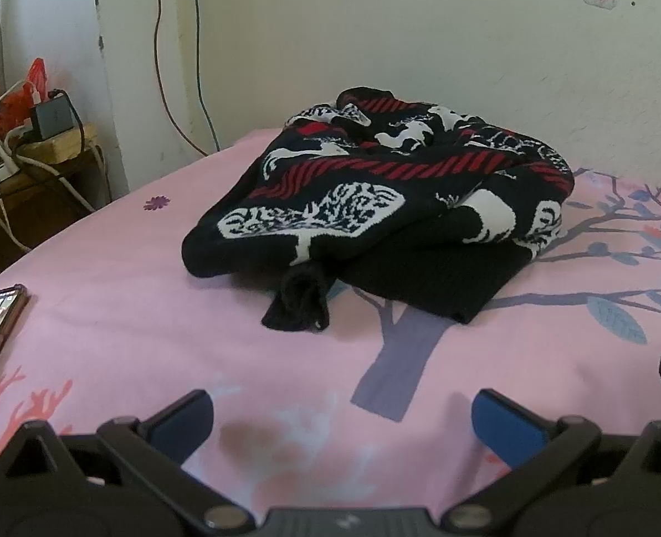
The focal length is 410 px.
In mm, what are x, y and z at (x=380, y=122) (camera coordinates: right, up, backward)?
(53, 158, -422)

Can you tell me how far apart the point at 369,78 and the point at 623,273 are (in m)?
0.391

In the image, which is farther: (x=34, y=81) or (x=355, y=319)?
(x=34, y=81)

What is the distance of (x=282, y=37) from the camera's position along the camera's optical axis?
1.699 ft

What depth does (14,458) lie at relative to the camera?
0.063 metres

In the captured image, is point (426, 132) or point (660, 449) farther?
point (426, 132)

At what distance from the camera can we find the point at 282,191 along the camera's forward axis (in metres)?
0.256

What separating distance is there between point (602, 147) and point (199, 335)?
1.545 feet

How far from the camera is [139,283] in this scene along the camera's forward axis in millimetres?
263

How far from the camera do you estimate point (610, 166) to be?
0.402 metres

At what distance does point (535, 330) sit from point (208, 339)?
0.176 m

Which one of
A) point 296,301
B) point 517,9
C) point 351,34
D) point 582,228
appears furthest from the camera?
point 351,34

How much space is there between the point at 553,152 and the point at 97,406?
0.368m

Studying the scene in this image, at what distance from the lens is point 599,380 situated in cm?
16.4

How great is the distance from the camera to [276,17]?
50.4cm

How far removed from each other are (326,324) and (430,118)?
11.57 inches

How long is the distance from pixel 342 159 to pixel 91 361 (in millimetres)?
195

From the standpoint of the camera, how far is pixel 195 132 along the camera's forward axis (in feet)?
2.150

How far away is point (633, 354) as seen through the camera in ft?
0.573

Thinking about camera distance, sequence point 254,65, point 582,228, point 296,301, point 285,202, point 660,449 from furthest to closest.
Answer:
point 254,65, point 582,228, point 285,202, point 296,301, point 660,449

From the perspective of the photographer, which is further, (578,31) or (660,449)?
(578,31)

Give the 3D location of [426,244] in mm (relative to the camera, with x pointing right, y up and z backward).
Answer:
(55, 14, -230)

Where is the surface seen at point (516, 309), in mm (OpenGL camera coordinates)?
(105, -22, -217)
